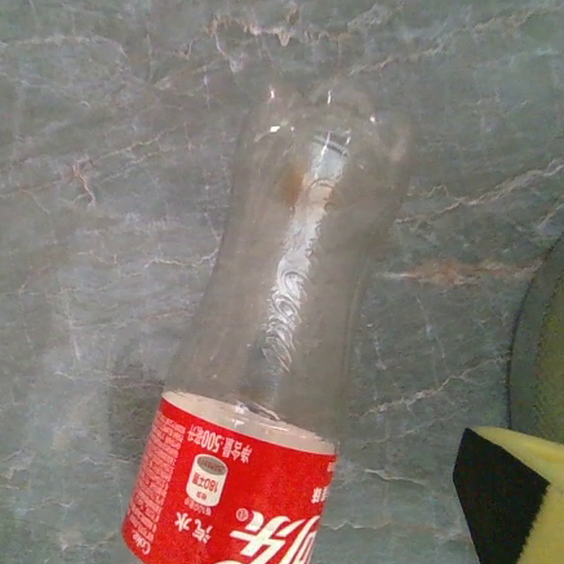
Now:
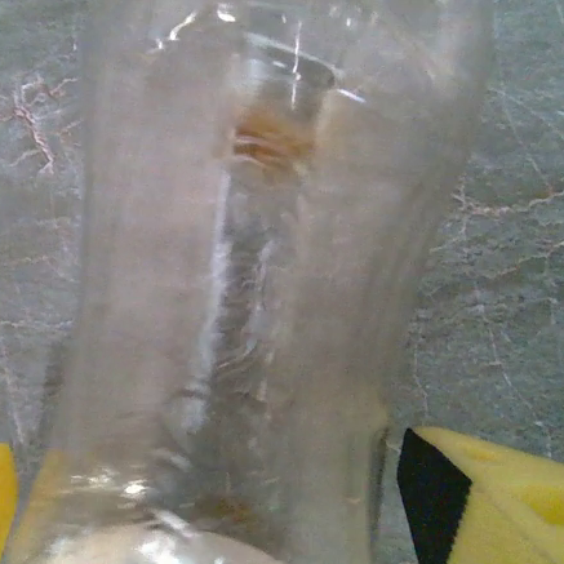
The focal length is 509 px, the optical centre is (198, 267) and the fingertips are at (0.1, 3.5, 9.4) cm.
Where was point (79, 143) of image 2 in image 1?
[109, 189]
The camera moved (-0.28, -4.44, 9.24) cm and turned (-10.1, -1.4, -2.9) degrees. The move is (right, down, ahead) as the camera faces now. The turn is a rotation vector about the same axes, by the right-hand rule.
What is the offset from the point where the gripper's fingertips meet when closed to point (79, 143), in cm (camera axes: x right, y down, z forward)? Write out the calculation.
Same point in image 1: (109, 189)
Lens distortion: small
Without the rotation = (109, 189) rotated by (10.1, 1.4, 2.9) degrees = (125, 90)
Shift in y = 90 - 143 = -53 px
Pixels from centre = 90 - 267 = -177 px
Depth = (focal length * move down - pixels from centre * move ahead) / shift = (509 * (-4.44) - (-177) * 9.24) / (-53) = (-2259.96 - (-1635.48)) / (-53) = -624.48 / (-53) = 11.8 cm
Right of the camera = (x - centre x) * depth / focal length = (79 - 198) * 11.8 / 509 = -2.8 cm
Down from the camera = (y - centre y) * depth / focal length = (143 - 267) * 11.8 / 509 = -2.9 cm
From the fingertips = (right, down, depth) - fingertips = (-2.8, -2.9, 11.8) - (0.1, 3.5, 9.4) = (-2.9, -6.4, 2.4) cm
Is that point where the fingertips would close? no
